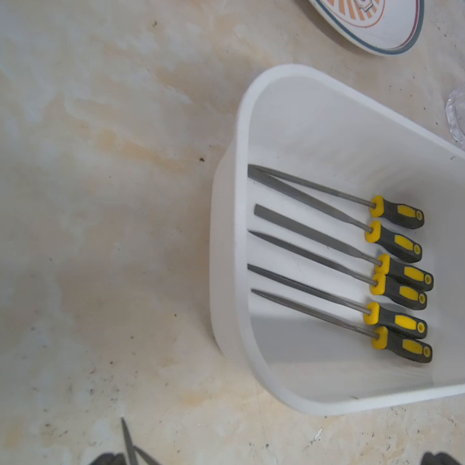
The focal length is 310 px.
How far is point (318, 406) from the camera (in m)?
0.143
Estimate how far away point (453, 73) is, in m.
0.383
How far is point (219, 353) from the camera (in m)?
0.188
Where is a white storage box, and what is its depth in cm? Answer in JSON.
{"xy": [311, 129], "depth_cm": 19.8}
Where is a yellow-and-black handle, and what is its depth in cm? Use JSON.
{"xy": [405, 215], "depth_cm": 26.7}
